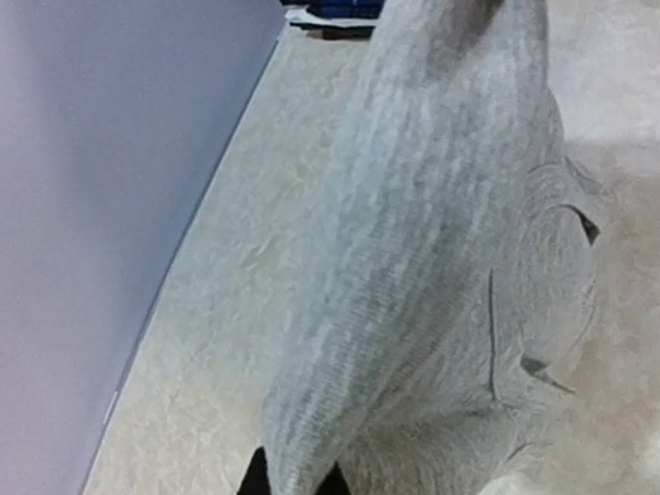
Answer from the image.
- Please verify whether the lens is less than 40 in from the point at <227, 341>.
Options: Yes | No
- Yes
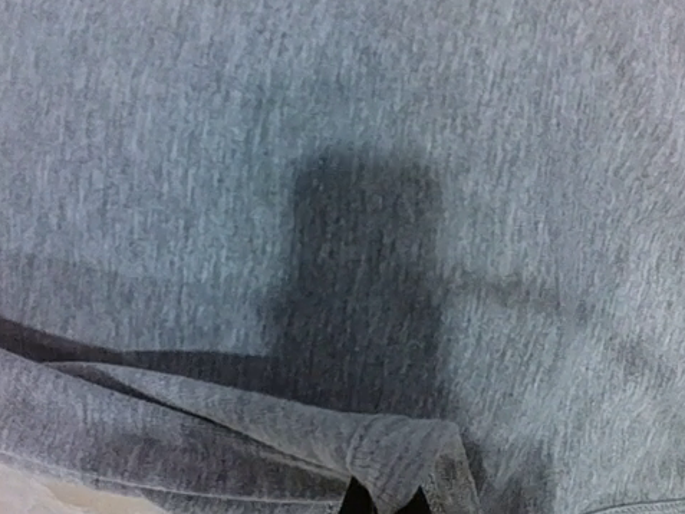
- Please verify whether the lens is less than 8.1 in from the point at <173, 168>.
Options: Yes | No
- Yes
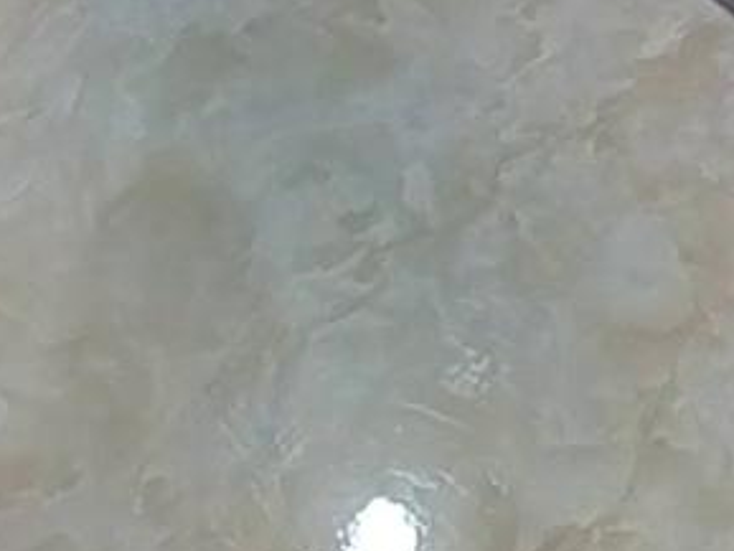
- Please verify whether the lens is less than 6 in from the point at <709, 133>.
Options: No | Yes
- No
